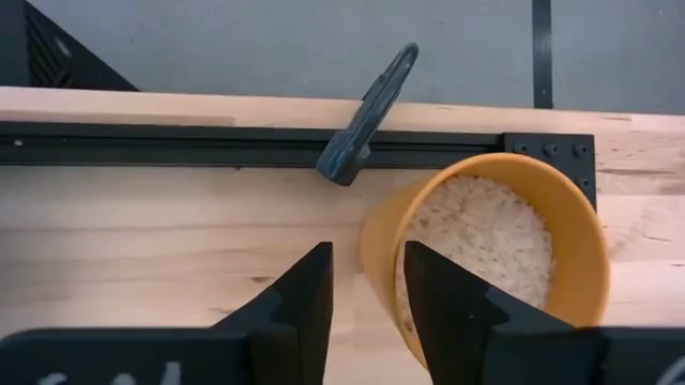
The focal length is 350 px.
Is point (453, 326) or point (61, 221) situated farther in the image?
point (61, 221)

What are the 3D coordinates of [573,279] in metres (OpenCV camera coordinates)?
(0.089, 0.032, 0.130)

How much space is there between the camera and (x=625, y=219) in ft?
0.770

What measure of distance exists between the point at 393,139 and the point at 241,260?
0.113 metres

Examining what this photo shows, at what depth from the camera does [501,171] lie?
12.8 centimetres

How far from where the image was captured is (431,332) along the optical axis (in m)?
0.084

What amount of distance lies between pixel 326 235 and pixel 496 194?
10.4cm

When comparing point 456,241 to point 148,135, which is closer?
point 456,241

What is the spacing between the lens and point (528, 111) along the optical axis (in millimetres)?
234

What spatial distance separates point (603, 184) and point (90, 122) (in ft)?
1.062

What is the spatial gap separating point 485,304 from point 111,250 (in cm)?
19.9

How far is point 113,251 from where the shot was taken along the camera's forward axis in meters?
0.191

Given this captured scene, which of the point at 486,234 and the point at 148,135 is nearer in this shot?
the point at 486,234

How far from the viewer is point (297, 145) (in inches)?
7.93

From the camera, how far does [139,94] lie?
195 millimetres

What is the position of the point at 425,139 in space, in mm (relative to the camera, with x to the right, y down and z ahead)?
(51, -33, 204)

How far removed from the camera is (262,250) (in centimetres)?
20.4

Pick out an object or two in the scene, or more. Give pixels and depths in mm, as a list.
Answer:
- orange cup (482, 257): 134 mm
